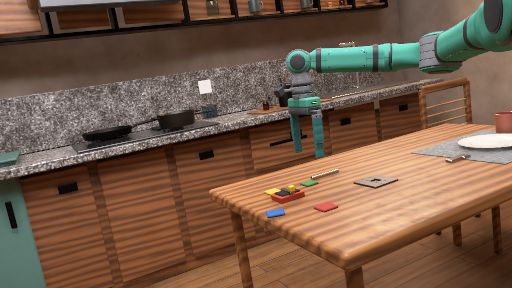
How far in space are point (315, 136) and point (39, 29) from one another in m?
2.089

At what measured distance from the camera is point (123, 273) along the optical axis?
252.0 cm

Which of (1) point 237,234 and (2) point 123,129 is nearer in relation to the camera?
(1) point 237,234

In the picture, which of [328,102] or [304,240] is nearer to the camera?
[304,240]

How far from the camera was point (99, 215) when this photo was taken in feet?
8.049

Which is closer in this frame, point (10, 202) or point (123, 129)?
point (10, 202)

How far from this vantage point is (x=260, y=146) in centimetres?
289.1

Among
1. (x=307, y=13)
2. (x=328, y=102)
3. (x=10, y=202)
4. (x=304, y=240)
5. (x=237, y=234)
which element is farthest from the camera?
(x=307, y=13)

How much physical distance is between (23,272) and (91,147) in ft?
2.519

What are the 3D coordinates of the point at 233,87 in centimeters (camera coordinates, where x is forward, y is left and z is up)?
(335.4, 18.2, 45.8)

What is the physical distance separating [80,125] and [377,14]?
3243 mm

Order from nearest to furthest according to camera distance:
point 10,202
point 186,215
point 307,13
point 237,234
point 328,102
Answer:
point 237,234, point 10,202, point 186,215, point 328,102, point 307,13

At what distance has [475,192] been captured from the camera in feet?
4.179

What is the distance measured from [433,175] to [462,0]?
3.091 meters

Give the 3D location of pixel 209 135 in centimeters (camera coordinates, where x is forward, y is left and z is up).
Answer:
(273.5, 30.7, 5.6)

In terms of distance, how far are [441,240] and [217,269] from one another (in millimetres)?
1439

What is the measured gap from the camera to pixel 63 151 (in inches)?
97.64

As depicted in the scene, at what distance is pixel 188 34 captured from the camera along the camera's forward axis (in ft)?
11.544

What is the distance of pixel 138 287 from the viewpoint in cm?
259.2

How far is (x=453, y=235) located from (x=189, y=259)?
1660mm

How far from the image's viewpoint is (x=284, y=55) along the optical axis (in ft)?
13.009

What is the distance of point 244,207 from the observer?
150.0 cm

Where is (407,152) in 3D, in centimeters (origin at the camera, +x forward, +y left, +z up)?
(191.4, -70.0, -3.9)
